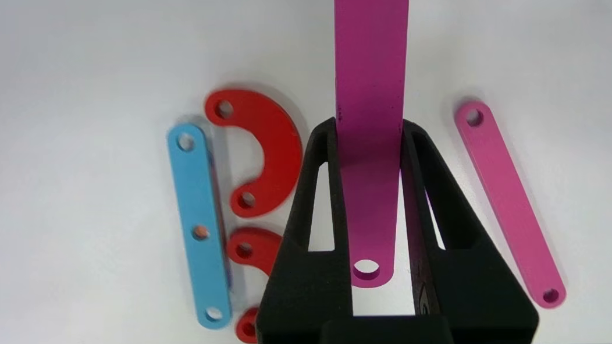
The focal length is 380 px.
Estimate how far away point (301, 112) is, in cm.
20.2
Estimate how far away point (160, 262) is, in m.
0.22
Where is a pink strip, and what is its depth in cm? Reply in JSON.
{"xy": [473, 119], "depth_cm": 19.9}
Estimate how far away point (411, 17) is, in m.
0.19
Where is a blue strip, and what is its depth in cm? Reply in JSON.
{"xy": [189, 160], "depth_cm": 19.7}
